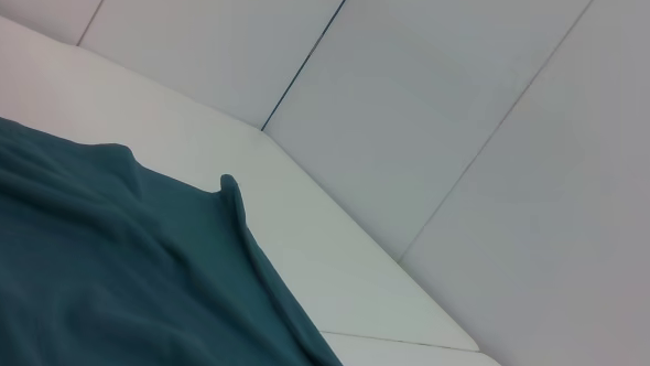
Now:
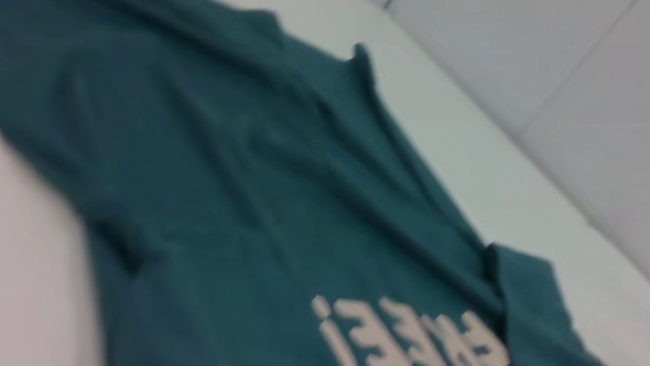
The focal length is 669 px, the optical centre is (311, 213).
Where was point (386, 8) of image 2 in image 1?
[262, 130]
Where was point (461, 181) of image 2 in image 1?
[342, 322]
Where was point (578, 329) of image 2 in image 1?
out of view
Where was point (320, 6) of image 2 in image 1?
[187, 132]
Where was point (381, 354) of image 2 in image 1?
out of view
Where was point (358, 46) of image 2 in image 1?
[225, 179]
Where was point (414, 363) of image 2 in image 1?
out of view
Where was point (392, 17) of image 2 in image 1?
[269, 137]
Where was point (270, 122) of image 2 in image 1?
[104, 285]
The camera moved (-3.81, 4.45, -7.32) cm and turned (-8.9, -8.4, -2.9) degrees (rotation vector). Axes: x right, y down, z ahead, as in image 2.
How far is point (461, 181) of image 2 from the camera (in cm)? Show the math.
Match in image 1: (342, 322)
Lens distortion: small
With the camera's turn undone = (342, 322) rotated by (8.9, 8.4, 2.9) degrees = (438, 222)
Disparity in y = 222 - 181 = 41 px
Pixels from centre = 222 - 213 = 9 px
Depth = (focal length × move down - pixels from centre × move ahead) / disparity = (669 × 4.45 - 9 × (-7.32)) / 41 = (2977.05 - (-65.88)) / 41 = 3042.93 / 41 = 74.2 cm
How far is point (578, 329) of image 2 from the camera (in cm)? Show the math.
Match in image 1: out of view, so can't triangulate
Estimated depth ≈ 60.9 cm
